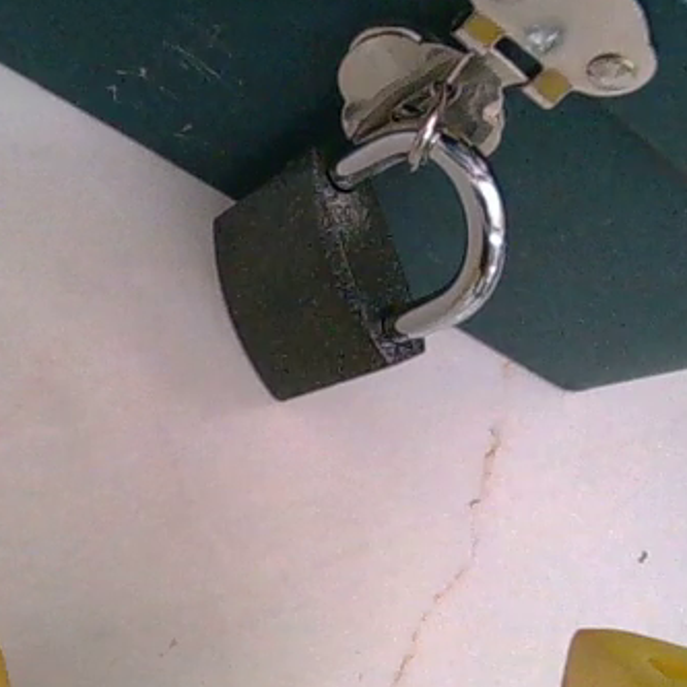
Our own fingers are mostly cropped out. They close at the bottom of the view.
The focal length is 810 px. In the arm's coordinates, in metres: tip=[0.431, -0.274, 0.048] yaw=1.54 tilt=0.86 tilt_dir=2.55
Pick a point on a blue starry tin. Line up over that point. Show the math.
Blue starry tin: pixel (126, 3)
Where the gripper would land: (180, 656)
Error right in the image ≈ -0.021 m
Error up in the image ≈ 0.084 m
Image right, in the arm's axes = (cos(yaw), sin(yaw)) = (cos(1.54), sin(1.54)) = (0.031, 1.000)
Image up, in the arm's axes = (-sin(yaw), cos(yaw)) = (-1.000, 0.031)
Move = error right × image right + error up × image up = -0.021 × (0.031, 1.000) + 0.084 × (-1.000, 0.031) = (-0.085, -0.018) m
Target = tip + move = (0.431, -0.274) + (-0.085, -0.018) = (0.346, -0.292) m
Distance to move = √((-0.085)² + (-0.018)²) = 0.087 m
Already lined up (within 0.02 m)? 0.087 ≥ 0.02, so no
